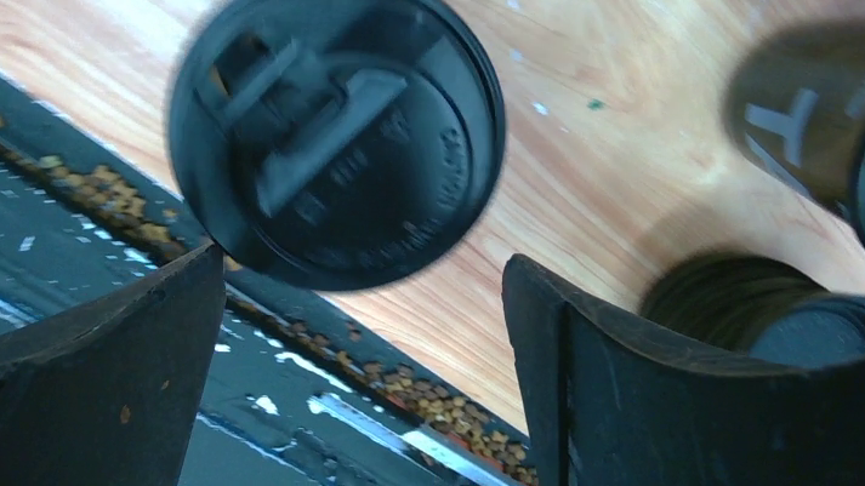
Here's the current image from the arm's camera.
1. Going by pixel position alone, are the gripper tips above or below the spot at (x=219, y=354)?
Above.
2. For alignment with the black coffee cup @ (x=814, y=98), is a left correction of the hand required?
No.
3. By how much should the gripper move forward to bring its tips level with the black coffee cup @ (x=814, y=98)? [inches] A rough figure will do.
2
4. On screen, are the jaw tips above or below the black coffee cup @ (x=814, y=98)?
Below.
